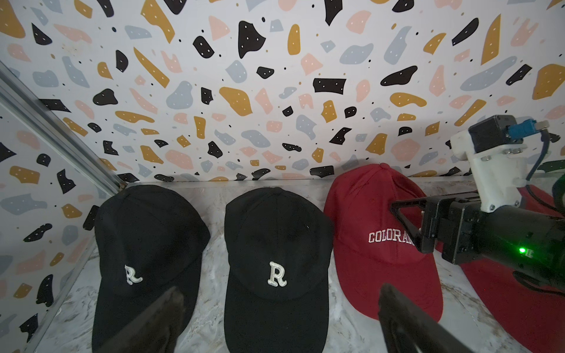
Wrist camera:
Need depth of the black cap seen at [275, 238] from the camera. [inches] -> 11.2 inches
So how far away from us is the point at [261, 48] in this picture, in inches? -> 11.2 inches
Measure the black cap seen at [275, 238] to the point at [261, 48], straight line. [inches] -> 10.2 inches
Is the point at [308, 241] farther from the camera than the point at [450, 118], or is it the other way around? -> the point at [450, 118]
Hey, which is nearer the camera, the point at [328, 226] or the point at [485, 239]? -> the point at [485, 239]
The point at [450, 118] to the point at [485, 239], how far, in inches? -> 10.0 inches
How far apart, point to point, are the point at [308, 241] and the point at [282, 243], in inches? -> 1.7 inches
